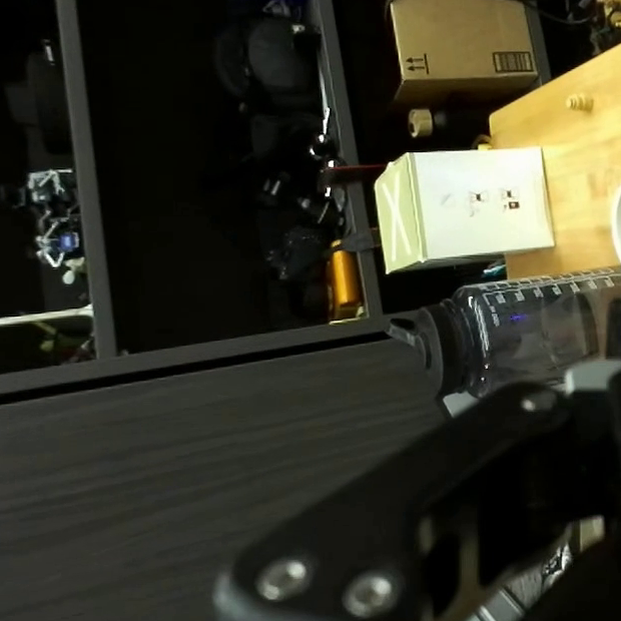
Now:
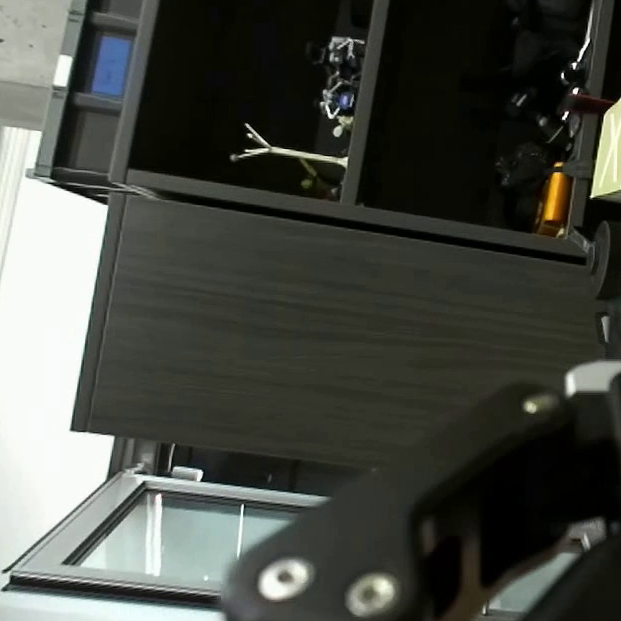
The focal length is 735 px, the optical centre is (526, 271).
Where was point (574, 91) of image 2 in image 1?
[330, 164]
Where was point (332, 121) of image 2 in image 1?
[58, 269]
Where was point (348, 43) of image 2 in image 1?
[52, 176]
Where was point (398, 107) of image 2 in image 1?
[135, 231]
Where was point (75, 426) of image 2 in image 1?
out of view
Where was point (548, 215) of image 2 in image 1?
[342, 298]
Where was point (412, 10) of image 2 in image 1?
[119, 122]
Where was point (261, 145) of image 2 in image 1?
out of view
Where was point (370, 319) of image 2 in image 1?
[176, 476]
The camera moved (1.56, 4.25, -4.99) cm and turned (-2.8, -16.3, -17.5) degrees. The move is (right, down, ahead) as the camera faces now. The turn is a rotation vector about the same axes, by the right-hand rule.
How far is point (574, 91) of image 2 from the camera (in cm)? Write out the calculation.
In image 1: (330, 164)
Lens distortion: small
Corrected for the turn = (330, 164) rotated by (2.8, 16.3, 17.5) degrees = (585, 109)
Shift in y = 109 - 91 = 18 px
Pixels from centre = 109 - 271 = -162 px
Depth = (focal length * move down - pixels from centre * move ahead) / shift = (735 * 4.25 - (-162) * (-4.99)) / 18 = (3123.75 - 808.38) / 18 = 2315.37 / 18 = 128.6 cm
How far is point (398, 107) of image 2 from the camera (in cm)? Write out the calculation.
In image 1: (135, 231)
Lens distortion: small
Corrected for the turn = (135, 231) rotated by (2.8, 16.3, 17.5) degrees = (401, 125)
Shift in y = 125 - 107 = 18 px
Pixels from centre = 125 - 271 = -146 px
Depth = (focal length * move down - pixels from centre * move ahead) / shift = (735 * 4.25 - (-146) * (-4.99)) / 18 = (3123.75 - 728.54) / 18 = 2395.21 / 18 = 133.1 cm
